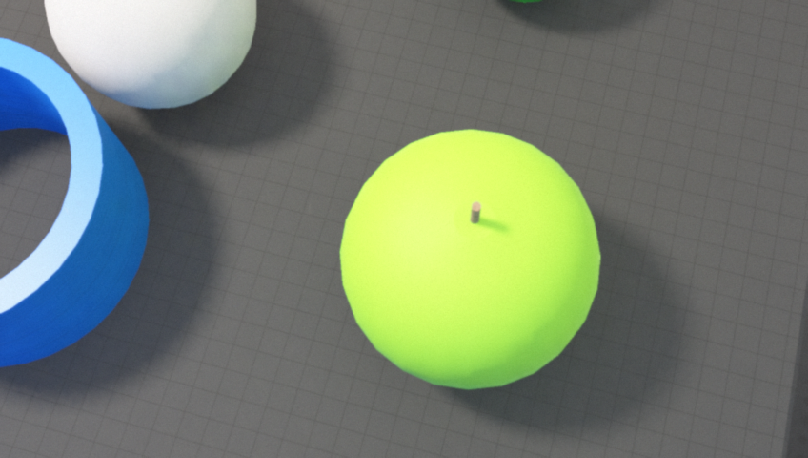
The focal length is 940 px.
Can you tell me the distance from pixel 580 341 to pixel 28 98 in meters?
0.195

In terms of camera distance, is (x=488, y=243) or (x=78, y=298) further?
(x=78, y=298)

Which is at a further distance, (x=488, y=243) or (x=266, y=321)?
(x=266, y=321)

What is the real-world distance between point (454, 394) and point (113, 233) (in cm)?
11.7

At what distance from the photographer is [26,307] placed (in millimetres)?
264

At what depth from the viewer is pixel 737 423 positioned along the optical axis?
291mm

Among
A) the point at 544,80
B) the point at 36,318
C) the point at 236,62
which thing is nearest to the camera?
the point at 36,318

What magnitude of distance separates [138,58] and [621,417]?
184 millimetres

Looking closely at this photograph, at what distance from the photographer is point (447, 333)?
24.3 cm

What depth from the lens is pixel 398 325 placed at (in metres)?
0.248

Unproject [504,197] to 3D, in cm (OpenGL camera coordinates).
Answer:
(2.6, 0.8, -24.4)

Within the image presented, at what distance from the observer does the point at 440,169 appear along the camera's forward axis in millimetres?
249

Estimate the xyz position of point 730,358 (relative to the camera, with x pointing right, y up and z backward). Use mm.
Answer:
(104, -41, -297)

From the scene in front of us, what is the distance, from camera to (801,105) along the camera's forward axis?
1.066 feet

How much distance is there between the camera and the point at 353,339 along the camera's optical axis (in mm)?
302

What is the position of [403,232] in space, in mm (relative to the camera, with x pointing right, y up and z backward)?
(0, -1, -245)

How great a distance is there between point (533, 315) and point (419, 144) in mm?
58

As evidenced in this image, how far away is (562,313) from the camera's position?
0.248 meters

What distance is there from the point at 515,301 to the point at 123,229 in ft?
0.423

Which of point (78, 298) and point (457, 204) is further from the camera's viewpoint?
point (78, 298)

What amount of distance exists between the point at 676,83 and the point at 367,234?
0.141 m

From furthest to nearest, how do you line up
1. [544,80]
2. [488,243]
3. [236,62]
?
[544,80], [236,62], [488,243]

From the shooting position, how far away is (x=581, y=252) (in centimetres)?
25.0
